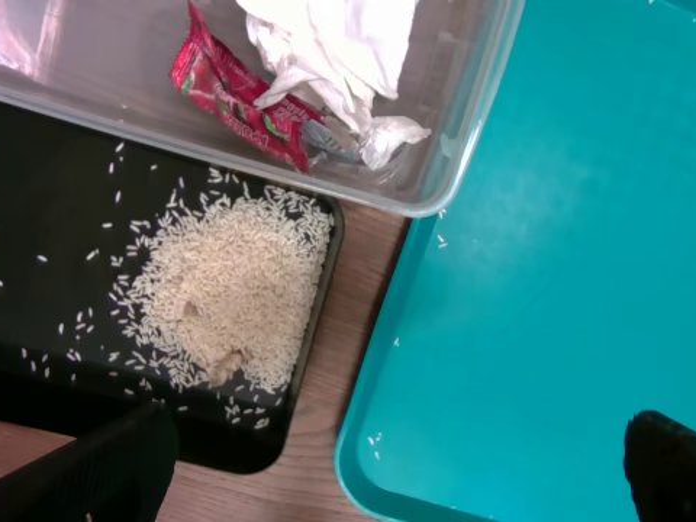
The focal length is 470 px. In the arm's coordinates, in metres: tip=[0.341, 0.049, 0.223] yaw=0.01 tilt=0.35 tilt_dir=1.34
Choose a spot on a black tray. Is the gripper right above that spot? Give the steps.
Black tray: pixel (26, 161)
Where the gripper would land: (374, 274)
Error right in the image ~ -0.220 m
Error up in the image ~ 0.072 m
Image right, in the arm's axes = (cos(yaw), sin(yaw)) = (cos(0.01), sin(0.01)) = (1.000, 0.010)
Image up, in the arm's axes = (-sin(yaw), cos(yaw)) = (-0.010, 1.000)
Move = error right * image right + error up * image up = -0.220 * (1.000, 0.010) + 0.072 * (-0.010, 1.000) = (-0.221, 0.070) m
New position = tip + move = (0.341, 0.049) + (-0.221, 0.070) = (0.120, 0.119) m
Length of the move = sqrt((-0.221)**2 + 0.070**2) = 0.232 m
Lined up (within 0.02 m)? 0.232 >= 0.02, so no
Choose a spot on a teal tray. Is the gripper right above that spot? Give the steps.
Teal tray: pixel (557, 321)
Where the gripper would land: (374, 274)
Error right in the image ~ 0.130 m
Error up in the image ~ -0.034 m
Image right, in the arm's axes = (cos(yaw), sin(yaw)) = (cos(0.01), sin(0.01)) = (1.000, 0.010)
Image up, in the arm's axes = (-sin(yaw), cos(yaw)) = (-0.010, 1.000)
Move = error right * image right + error up * image up = 0.130 * (1.000, 0.010) + (-0.034) * (-0.010, 1.000) = (0.130, -0.033) m
New position = tip + move = (0.341, 0.049) + (0.130, -0.033) = (0.471, 0.016) m
Length of the move = sqrt(0.130**2 + (-0.033)**2) = 0.134 m
Lined up (within 0.02 m)? 0.134 >= 0.02, so no
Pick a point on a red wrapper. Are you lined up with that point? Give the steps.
Red wrapper: pixel (213, 79)
Where the gripper would land: (374, 274)
Error right in the image ~ -0.088 m
Error up in the image ~ 0.113 m
Image right, in the arm's axes = (cos(yaw), sin(yaw)) = (cos(0.01), sin(0.01)) = (1.000, 0.010)
Image up, in the arm's axes = (-sin(yaw), cos(yaw)) = (-0.010, 1.000)
Move = error right * image right + error up * image up = -0.088 * (1.000, 0.010) + 0.113 * (-0.010, 1.000) = (-0.089, 0.112) m
New position = tip + move = (0.341, 0.049) + (-0.089, 0.112) = (0.252, 0.161) m
Length of the move = sqrt((-0.089)**2 + 0.112**2) = 0.143 m
Lined up (within 0.02 m)? 0.143 >= 0.02, so no
